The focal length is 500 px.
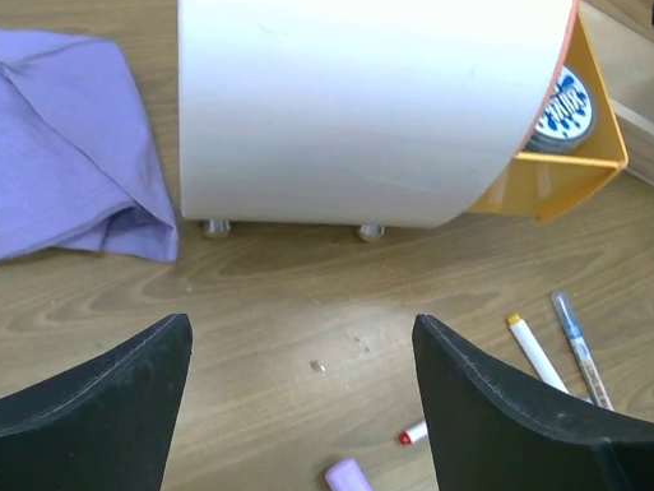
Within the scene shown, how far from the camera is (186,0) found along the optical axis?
185 mm

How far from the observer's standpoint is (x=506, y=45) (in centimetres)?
21.6

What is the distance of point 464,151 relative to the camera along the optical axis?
9.76 inches

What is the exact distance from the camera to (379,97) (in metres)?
0.217

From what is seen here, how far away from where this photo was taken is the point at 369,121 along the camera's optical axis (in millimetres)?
225

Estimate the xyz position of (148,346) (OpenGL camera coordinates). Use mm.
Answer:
(-41, -23, -114)

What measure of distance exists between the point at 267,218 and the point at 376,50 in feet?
0.453

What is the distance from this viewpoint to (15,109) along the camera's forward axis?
34.3 centimetres

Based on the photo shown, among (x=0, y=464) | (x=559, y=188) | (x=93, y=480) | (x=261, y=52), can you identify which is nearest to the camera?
(x=0, y=464)

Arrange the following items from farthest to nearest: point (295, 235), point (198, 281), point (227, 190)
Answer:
point (295, 235)
point (198, 281)
point (227, 190)

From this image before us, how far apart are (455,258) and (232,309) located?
0.652ft

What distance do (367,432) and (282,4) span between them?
0.939 ft

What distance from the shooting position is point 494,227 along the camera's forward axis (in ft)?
1.517

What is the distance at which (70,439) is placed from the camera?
7.8 centimetres

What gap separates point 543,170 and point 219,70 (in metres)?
0.184

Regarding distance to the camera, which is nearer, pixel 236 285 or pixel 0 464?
pixel 0 464

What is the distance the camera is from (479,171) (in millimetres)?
263

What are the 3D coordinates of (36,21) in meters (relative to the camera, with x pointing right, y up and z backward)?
(-0.242, 0.187, -0.416)

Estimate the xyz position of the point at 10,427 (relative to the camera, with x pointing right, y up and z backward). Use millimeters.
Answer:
(-45, -26, -68)

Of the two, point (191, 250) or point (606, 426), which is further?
point (191, 250)

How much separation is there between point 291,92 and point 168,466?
9.77 inches

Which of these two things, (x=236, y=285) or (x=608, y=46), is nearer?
(x=236, y=285)

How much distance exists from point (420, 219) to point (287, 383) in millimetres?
150
